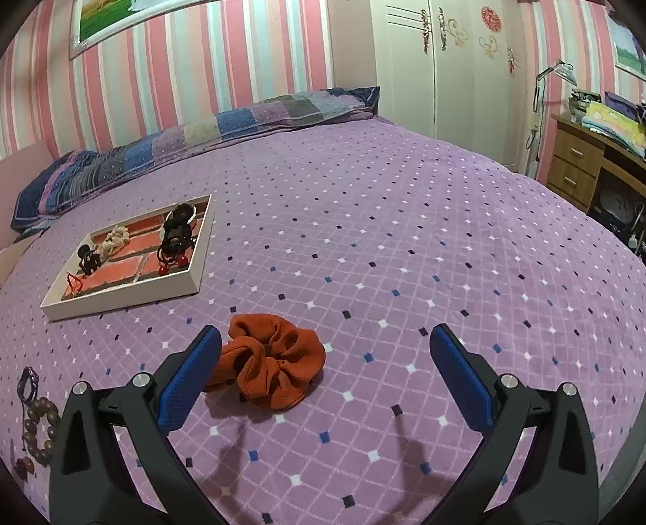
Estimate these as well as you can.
Prompt: Say the depth of point (484, 154). Measure in cm.
Response: It's roughly 151.6 cm from the lens.

Prompt: What's the z-distance of point (514, 256) from the camera (cm)?
Response: I'd estimate 26.4 cm.

Prompt: Give the depth of point (297, 57) relative to the camera. Measure in cm.
Response: Depth: 130.2 cm.

Prompt: How far would I have to move to get from point (297, 57) to point (411, 454) in a straight line (cm)?
Response: That's roughly 193.0 cm.

